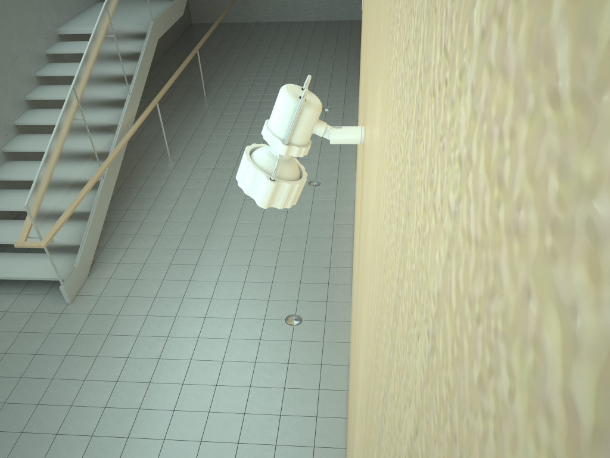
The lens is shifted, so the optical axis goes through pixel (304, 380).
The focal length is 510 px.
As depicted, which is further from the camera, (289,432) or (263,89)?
(263,89)

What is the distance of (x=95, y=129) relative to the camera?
20.0ft

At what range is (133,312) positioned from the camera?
554cm

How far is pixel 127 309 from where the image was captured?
558cm

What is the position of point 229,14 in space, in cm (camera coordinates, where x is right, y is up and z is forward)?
(-208, 1003, 1386)

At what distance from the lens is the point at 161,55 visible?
12.0 metres

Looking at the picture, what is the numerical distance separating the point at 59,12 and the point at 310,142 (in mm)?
9616

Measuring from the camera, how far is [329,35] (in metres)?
12.8

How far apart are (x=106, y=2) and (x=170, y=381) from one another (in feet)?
16.5

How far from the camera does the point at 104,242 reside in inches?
257

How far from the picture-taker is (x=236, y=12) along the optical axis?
13.8 meters

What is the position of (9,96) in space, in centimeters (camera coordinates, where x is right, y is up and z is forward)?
(-399, 383, 683)

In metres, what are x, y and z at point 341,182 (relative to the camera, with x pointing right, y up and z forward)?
(0.54, 2.91, 7.42)

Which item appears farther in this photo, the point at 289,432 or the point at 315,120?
the point at 289,432

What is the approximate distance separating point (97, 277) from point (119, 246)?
26.3 inches

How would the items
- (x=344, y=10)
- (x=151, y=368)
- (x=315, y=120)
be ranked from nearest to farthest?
(x=315, y=120)
(x=151, y=368)
(x=344, y=10)

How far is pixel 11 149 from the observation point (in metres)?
6.70

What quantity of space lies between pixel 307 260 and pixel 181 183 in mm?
2813

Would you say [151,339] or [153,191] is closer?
[151,339]

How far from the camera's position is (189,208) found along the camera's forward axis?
7.06 meters

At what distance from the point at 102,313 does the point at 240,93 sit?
22.5 ft

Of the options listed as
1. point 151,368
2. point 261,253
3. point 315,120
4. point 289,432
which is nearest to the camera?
point 315,120

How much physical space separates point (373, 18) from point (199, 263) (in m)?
5.88
